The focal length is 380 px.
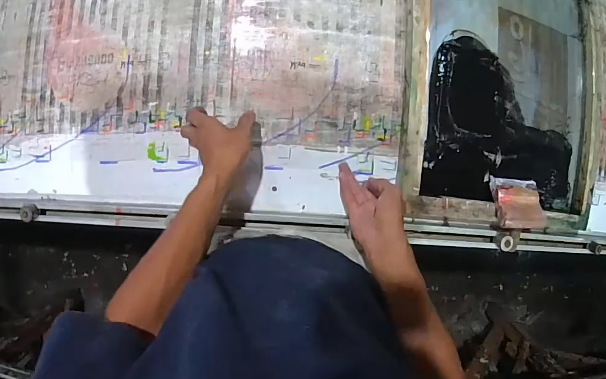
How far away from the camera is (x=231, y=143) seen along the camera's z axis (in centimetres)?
48.7

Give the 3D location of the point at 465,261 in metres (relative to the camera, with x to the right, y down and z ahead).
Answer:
(0.713, 0.295, 1.512)

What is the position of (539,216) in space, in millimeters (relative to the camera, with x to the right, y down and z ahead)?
(455, 38, 615)

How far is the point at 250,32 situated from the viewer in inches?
23.09

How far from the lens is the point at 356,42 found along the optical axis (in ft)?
1.989

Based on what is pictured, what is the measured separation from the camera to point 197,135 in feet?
1.708

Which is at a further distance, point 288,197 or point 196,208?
point 288,197

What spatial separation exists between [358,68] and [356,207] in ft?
0.767

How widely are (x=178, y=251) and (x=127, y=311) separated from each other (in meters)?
0.092

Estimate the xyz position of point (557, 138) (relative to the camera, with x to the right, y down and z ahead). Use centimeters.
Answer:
(52.9, -11.8, 64.6)

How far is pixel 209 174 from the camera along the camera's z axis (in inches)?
18.28

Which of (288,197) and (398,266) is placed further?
(288,197)

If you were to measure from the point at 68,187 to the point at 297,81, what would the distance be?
0.453 m

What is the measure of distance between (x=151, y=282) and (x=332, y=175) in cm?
35.4

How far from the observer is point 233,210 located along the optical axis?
1.999ft

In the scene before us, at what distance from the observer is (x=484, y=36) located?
60.3 cm

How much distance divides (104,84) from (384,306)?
22.44 inches

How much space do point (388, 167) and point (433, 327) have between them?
0.302m

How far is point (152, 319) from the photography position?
1.158 ft

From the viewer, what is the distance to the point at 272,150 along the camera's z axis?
2.048ft
